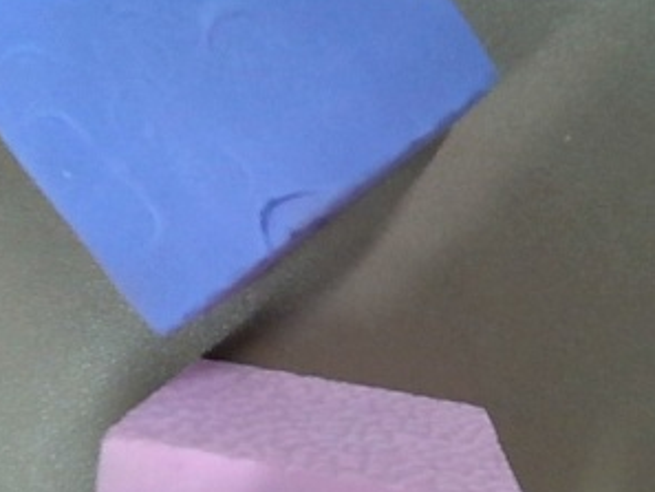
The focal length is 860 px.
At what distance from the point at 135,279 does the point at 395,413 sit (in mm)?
61

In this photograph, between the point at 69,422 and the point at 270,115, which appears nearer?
the point at 270,115

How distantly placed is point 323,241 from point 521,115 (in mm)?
47

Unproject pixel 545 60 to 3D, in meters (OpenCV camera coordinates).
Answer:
(0.043, -0.036, 0.169)

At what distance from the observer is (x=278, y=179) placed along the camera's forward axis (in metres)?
0.112

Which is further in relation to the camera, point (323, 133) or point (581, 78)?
point (581, 78)

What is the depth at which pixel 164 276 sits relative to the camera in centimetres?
11.4

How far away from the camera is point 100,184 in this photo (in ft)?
0.372

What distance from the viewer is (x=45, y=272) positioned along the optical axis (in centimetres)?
17.7

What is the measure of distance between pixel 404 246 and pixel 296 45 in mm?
69

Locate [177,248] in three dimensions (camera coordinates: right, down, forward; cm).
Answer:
(-1.9, 0.0, 11.4)

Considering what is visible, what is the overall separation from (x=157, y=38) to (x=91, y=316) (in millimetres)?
81

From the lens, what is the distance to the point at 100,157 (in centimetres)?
11.3

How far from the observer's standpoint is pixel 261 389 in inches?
6.18

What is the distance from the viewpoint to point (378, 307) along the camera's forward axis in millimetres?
173

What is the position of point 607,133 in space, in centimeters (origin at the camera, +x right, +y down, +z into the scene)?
(5.6, -2.2, 16.9)

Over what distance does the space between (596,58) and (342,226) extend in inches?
2.37

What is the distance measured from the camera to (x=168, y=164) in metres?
0.113

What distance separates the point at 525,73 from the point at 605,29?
0.018 metres

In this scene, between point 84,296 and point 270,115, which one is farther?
point 84,296

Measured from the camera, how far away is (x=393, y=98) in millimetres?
111
